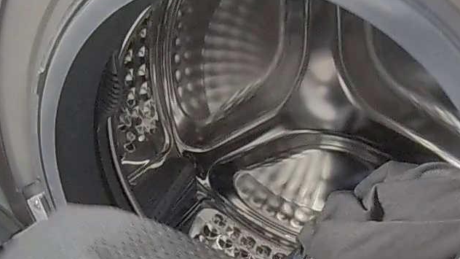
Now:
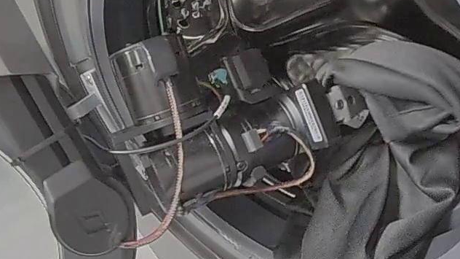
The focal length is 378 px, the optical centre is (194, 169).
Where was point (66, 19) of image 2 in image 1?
[12, 138]
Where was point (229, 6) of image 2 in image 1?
[173, 128]
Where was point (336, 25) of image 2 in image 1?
[279, 138]
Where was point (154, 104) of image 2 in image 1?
moved
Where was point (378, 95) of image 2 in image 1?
moved
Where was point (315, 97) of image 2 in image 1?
moved
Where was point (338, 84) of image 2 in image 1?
moved
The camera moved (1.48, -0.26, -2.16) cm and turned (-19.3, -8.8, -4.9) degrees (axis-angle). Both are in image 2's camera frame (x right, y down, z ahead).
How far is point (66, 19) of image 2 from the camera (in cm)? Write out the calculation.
Same point in image 1: (12, 138)
Lens distortion: too large to triangulate
Depth by eye ≈ 31.7 cm
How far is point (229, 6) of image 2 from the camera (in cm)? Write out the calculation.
Same point in image 1: (173, 128)
Lens distortion: too large to triangulate
Depth by eye ≈ 52.7 cm
